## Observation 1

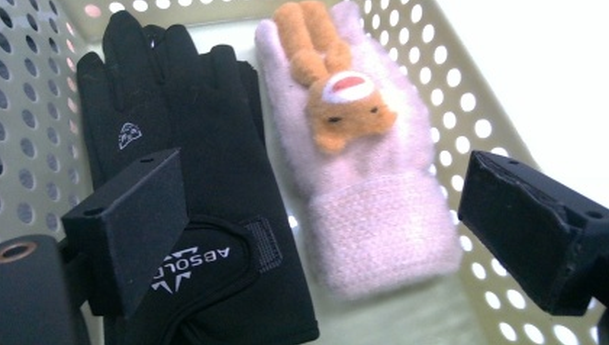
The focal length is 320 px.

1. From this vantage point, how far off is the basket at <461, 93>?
15.3 centimetres
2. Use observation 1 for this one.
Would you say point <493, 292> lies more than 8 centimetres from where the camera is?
yes
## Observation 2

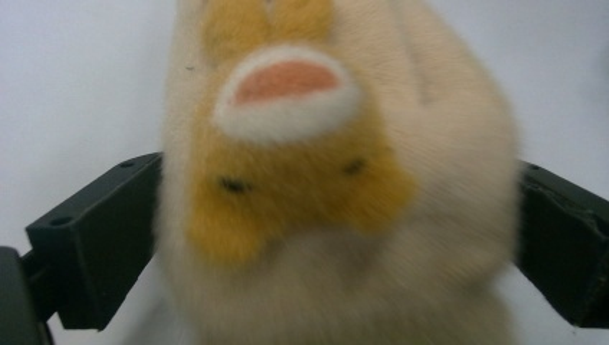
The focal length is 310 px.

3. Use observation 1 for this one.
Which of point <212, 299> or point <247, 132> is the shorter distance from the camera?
point <212, 299>
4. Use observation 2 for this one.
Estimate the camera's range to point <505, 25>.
13.7 centimetres
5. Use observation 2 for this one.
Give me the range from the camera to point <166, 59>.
12.5 centimetres
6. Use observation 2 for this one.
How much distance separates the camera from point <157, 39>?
12.7 centimetres
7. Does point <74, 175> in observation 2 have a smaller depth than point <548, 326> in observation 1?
yes
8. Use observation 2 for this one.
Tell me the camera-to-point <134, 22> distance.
12.9 centimetres
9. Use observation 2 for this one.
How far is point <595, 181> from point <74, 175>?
19.5 centimetres
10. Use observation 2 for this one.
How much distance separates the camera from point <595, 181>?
12.0 centimetres
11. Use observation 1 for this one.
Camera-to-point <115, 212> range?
6.7 centimetres
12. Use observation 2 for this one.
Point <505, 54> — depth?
13.3 centimetres
